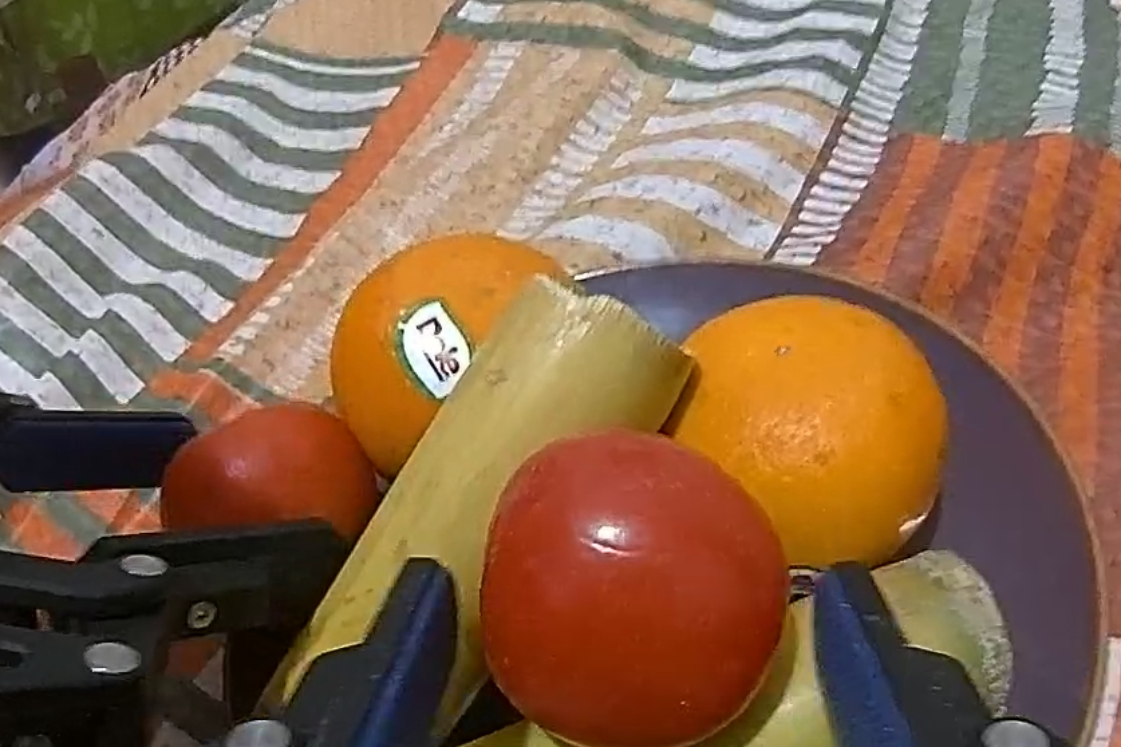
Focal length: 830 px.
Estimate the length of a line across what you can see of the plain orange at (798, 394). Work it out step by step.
True span ≈ 5.9 cm
Edges: (722, 314), (922, 526)
Span in the image = √((922 - 722)² + (526 - 314)²) = 291 px
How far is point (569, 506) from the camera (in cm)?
10.8
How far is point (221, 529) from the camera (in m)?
0.133
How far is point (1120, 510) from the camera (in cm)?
17.0
